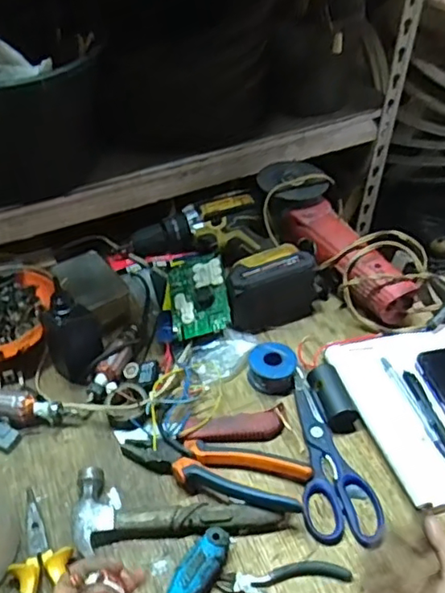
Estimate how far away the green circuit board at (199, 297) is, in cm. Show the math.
Edge pixels: (193, 257), (208, 335)
Real size parallel to the image plane ≈ 9.7 cm
Size in the image = √((208 - 193)² + (335 - 257)²) = 79 px
Focal length ≈ 580 px
Depth = focal length · real size / size in the image = 580 · 9.7 / 79 = 71.2 cm
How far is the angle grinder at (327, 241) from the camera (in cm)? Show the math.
Edge pixels: (267, 165), (402, 325)
Real size parallel to the image plane ≈ 27.4 cm
Size in the image = √((402 - 267)² + (325 - 165)²) = 209 px
Depth = focal length · real size / size in the image = 580 · 27.4 / 209 = 76.0 cm
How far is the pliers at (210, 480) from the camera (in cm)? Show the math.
Edge pixels: (124, 439), (285, 512)
Real size parallel to the image plane ≈ 17.8 cm
Size in the image = √((285 - 124)² + (512 - 439)²) = 177 px
Depth = focal length · real size / size in the image = 580 · 17.8 / 177 = 58.3 cm
